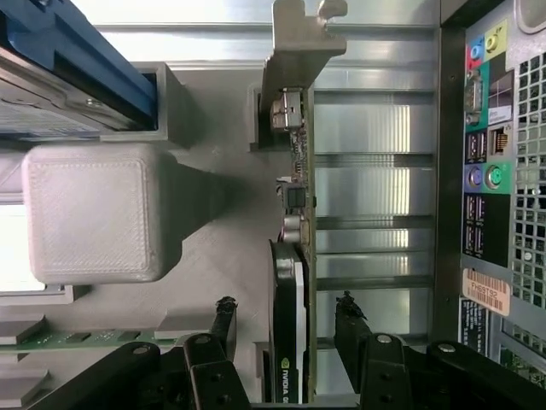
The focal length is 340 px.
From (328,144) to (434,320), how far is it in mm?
129

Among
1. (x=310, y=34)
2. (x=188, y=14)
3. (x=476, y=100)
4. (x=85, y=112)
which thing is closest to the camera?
(x=310, y=34)

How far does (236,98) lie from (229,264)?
0.332 ft

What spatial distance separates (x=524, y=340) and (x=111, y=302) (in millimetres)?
238

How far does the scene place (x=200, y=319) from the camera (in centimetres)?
20.2

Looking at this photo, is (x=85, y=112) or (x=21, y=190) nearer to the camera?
(x=85, y=112)

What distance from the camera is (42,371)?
0.206 meters

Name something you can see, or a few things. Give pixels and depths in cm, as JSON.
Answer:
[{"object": "dark card", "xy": [289, 295], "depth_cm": 13.4}]

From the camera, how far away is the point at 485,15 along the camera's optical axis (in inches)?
7.00

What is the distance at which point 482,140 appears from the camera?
18.2 centimetres

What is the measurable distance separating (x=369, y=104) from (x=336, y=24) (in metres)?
0.054

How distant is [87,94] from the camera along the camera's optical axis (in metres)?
0.110

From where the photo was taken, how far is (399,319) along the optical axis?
0.727 ft

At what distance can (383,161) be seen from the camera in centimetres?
21.5

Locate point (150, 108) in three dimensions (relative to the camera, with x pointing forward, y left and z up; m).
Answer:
(0.160, 0.058, 0.048)

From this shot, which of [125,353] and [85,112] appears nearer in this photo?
[125,353]

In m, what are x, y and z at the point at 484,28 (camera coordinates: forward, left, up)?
(0.179, -0.114, 0.097)

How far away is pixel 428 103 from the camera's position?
0.698ft
